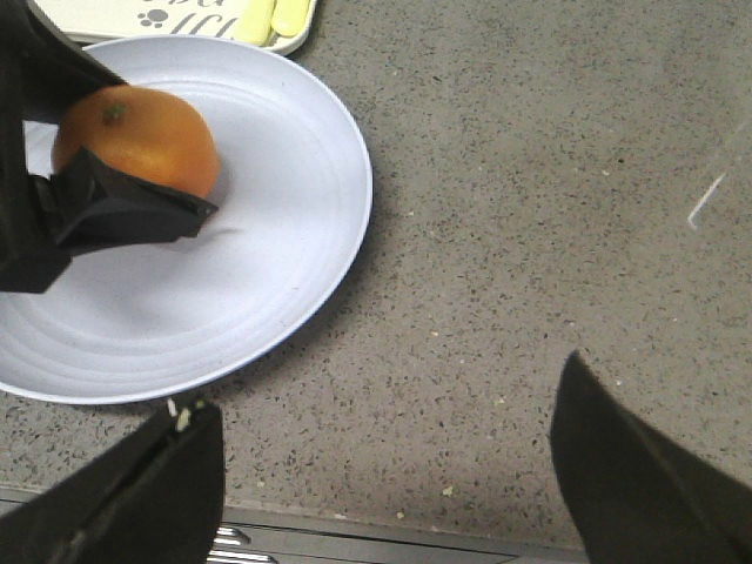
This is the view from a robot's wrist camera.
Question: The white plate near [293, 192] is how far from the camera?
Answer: Looks like 323 millimeters.

